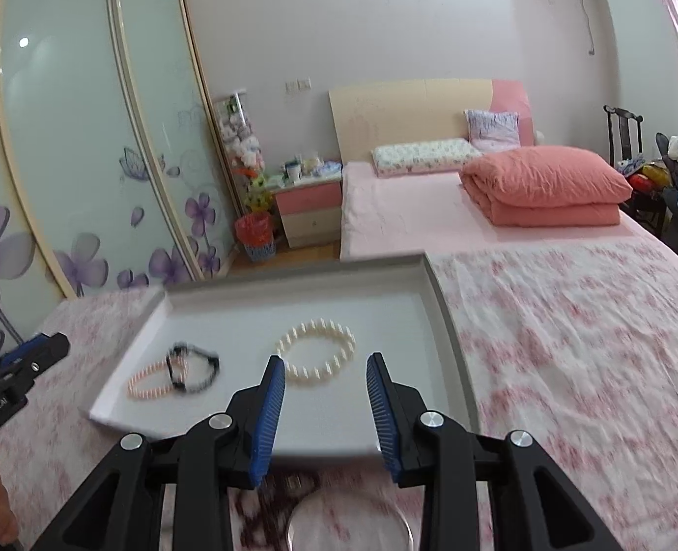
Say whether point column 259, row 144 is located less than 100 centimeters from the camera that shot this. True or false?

false

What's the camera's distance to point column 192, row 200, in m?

1.655 meters

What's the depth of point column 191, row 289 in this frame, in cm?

34.5 centimeters

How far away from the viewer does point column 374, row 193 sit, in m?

1.458 meters

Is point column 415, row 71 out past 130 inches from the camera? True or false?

false

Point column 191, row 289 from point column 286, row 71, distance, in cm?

201.8 centimeters

